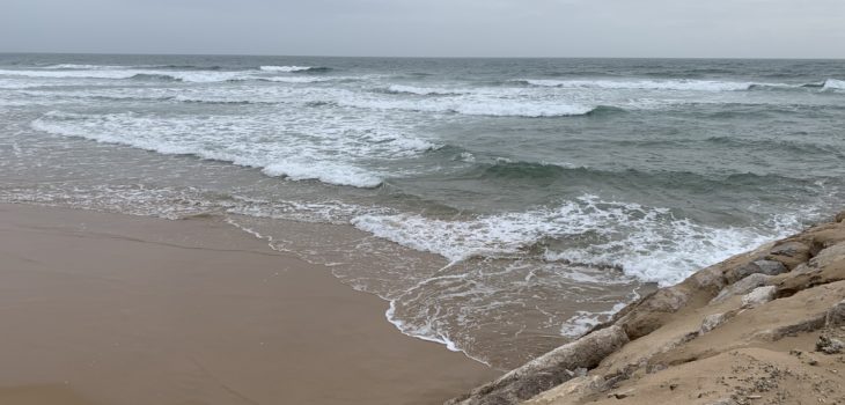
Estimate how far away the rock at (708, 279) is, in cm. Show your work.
Endpoints: (686, 280), (725, 280)
Real span: about 33.9 cm
Apparent span = 725 - 686 = 39 px
Focal length: about 560 px
Distance = focal length * real span / apparent span = 560 * 33.9 / 39 = 486.8 cm
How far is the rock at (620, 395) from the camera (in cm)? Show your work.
Endpoints: (609, 395), (633, 391)
Real span: about 12.7 cm
Apparent span = sqrt((633 - 609)^2 + (395 - 391)^2) = 24 px
Distance = focal length * real span / apparent span = 560 * 12.7 / 24 = 296.3 cm
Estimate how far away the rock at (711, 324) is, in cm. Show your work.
Endpoints: (699, 329), (725, 316)
Real span: about 19.6 cm
Apparent span = sqrt((725 - 699)^2 + (329 - 316)^2) = 29 px
Distance = focal length * real span / apparent span = 560 * 19.6 / 29 = 378.5 cm
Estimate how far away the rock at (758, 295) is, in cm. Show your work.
Endpoints: (741, 301), (776, 290)
Real span: about 26.2 cm
Apparent span = sqrt((776 - 741)^2 + (301 - 290)^2) = 37 px
Distance = focal length * real span / apparent span = 560 * 26.2 / 37 = 396.5 cm
